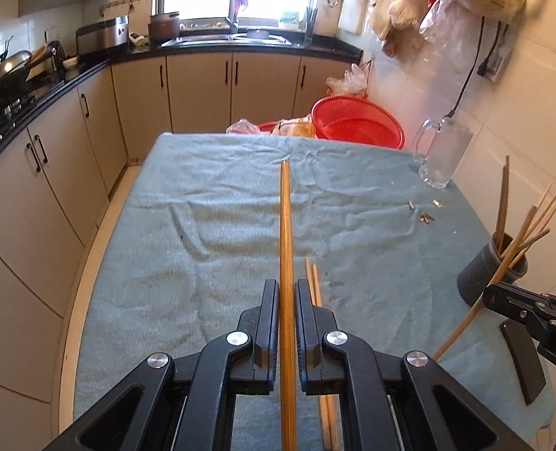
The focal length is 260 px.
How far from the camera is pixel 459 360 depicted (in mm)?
245

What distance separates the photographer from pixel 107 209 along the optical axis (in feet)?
4.23

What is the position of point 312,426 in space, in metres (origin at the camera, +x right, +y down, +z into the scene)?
(0.032, 0.199, 0.197)

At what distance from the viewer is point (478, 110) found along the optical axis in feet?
1.67

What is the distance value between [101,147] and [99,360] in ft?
4.41

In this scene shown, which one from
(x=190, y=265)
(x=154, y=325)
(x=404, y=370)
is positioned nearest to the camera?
(x=404, y=370)

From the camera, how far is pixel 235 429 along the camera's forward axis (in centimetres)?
18.8

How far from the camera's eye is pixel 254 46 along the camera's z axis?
1112mm

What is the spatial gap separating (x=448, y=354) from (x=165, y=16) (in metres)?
1.96

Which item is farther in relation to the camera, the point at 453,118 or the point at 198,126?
the point at 198,126

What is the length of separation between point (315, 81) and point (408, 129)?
67.3 cm

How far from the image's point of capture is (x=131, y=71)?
1087 mm

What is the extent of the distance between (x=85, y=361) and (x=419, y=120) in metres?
1.09

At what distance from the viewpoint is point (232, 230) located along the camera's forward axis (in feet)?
1.17

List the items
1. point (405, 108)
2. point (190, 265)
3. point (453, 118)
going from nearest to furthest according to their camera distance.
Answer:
point (190, 265) < point (453, 118) < point (405, 108)

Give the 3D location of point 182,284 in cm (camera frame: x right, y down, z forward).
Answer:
(-11.5, 7.1, 29.0)

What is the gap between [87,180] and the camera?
103.9cm

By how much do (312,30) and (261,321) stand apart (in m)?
1.91

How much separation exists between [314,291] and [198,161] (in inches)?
12.42

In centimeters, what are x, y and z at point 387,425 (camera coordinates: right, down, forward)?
(2.5, 4.7, 4.2)

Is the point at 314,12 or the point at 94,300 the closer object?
the point at 94,300

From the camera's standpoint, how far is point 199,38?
127.4cm
